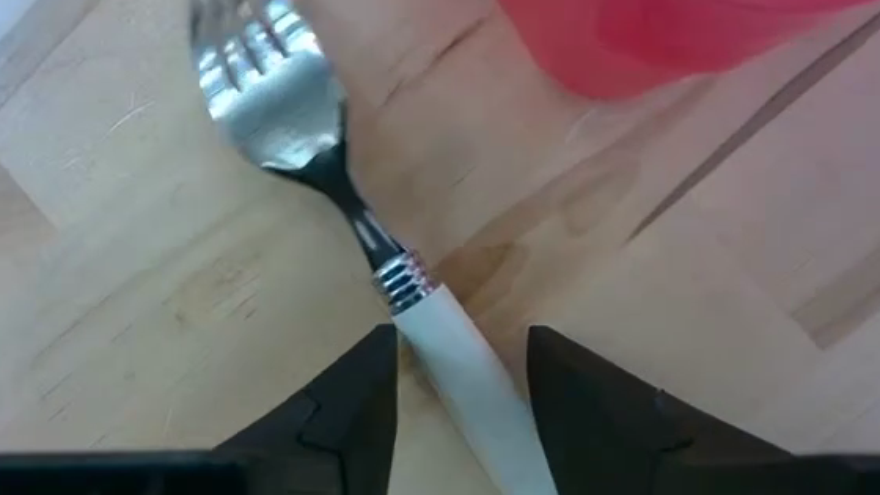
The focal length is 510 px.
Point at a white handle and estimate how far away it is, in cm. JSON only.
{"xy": [487, 409], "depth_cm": 10.1}
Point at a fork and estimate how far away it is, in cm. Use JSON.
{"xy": [275, 96], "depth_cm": 10.1}
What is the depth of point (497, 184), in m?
0.108
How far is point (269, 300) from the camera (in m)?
0.115
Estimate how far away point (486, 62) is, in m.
0.107
